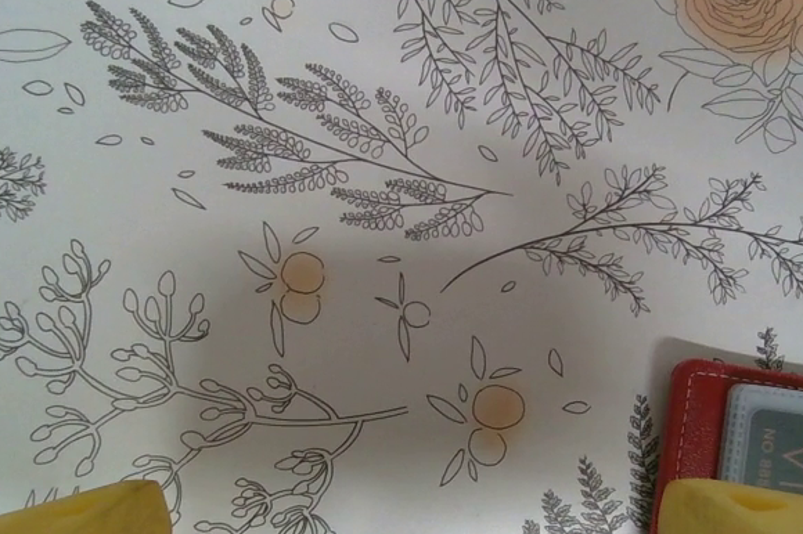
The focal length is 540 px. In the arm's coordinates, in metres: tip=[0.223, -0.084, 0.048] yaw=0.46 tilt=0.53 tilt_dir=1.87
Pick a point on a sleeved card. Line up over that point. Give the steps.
Sleeved card: pixel (794, 448)
Spot straight below the gripper: (419, 456)
Offset right in the picture ≈ 0.087 m
Offset up in the picture ≈ 0.000 m
Picture right, in the arm's axes = (cos(yaw), sin(yaw)) = (cos(0.46), sin(0.46)) = (0.896, 0.444)
Picture up, in the arm's axes = (-sin(yaw), cos(yaw)) = (-0.444, 0.896)
Move = offset right × picture right + offset up × picture up = 0.087 × (0.896, 0.444) + 0.000 × (-0.444, 0.896) = (0.078, 0.039) m
Target = tip + move = (0.223, -0.084) + (0.078, 0.039) = (0.301, -0.045) m
Length of the move = √(0.078² + 0.039²) = 0.087 m
Already lined up (within 0.02 m)? 0.087 ≥ 0.02, so no
